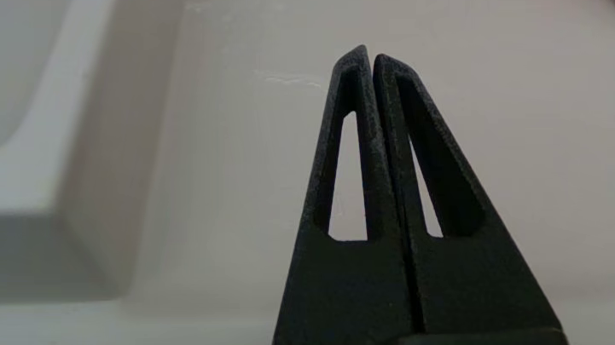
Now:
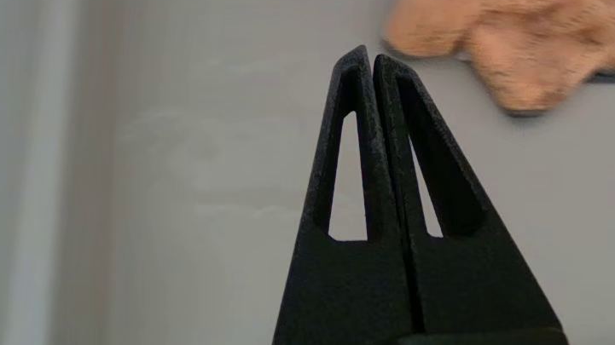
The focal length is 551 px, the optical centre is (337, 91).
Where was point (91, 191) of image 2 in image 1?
[150, 36]
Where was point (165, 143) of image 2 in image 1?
[236, 15]
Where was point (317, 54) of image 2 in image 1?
out of view
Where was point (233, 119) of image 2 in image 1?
out of view
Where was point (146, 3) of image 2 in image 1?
out of view
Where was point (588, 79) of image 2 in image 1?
out of view
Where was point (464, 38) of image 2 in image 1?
out of view
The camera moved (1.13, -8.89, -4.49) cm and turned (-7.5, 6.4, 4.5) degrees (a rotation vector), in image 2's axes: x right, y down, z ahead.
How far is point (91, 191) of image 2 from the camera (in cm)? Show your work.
Same point in image 1: (150, 36)
Lens distortion: small
With the camera's turn undone = (150, 36) rotated by (7.5, -6.4, -4.5) degrees = (66, -24)
Disparity in y = -24 - 191 = -215 px
Pixels from centre = -24 - 91 = -115 px
Depth = (focal length × move down - pixels from centre × move ahead) / disparity = (551 × (-8.89) - (-115) × (-4.49)) / (-215) = (-4898.39 - 516.35) / (-215) = -5414.74 / (-215) = 25.2 cm
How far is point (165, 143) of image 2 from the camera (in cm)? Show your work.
Same point in image 1: (236, 15)
Lens distortion: small
With the camera's turn undone = (236, 15) rotated by (7.5, -6.4, -4.5) degrees = (158, -52)
Disparity in y = -52 - 143 = -195 px
Pixels from centre = -52 - 91 = -143 px
Depth = (focal length × move down - pixels from centre × move ahead) / disparity = (551 × (-8.89) - (-143) × (-4.49)) / (-195) = (-4898.39 - 642.07) / (-195) = -5540.46 / (-195) = 28.4 cm
